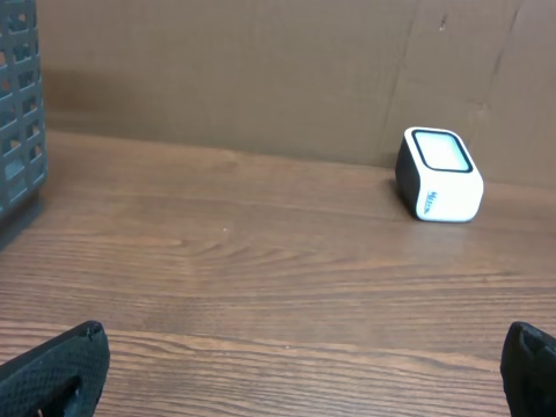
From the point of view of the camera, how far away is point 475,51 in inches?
20.93

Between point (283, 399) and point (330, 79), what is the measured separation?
45.5cm

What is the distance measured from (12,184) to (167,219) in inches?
5.76

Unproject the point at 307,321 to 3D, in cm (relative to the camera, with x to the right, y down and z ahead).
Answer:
(2.6, 9.7, 32.2)

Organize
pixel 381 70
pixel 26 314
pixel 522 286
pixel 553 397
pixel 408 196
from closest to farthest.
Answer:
pixel 553 397 → pixel 26 314 → pixel 522 286 → pixel 408 196 → pixel 381 70

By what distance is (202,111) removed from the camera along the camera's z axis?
1.982 feet

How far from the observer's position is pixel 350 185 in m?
0.554

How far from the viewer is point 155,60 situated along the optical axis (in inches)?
22.41

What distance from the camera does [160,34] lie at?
1.806 ft

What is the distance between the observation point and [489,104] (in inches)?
22.35

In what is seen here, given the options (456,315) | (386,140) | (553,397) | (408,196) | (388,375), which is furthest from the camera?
(386,140)

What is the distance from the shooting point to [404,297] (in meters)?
0.358

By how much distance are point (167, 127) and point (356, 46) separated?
0.321 metres

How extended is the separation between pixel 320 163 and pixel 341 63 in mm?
156

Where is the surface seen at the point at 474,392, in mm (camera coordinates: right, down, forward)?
(149, 139, 275)

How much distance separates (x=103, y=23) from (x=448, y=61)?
0.504m

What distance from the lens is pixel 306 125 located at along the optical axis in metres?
0.604

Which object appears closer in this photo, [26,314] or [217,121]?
[26,314]

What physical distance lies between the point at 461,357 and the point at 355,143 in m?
0.388

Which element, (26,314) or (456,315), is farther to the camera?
(456,315)

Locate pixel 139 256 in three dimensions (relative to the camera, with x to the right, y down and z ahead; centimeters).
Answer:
(-13.4, 4.7, 37.4)

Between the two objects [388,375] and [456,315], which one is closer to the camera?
[388,375]

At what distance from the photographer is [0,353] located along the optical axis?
27.2 centimetres
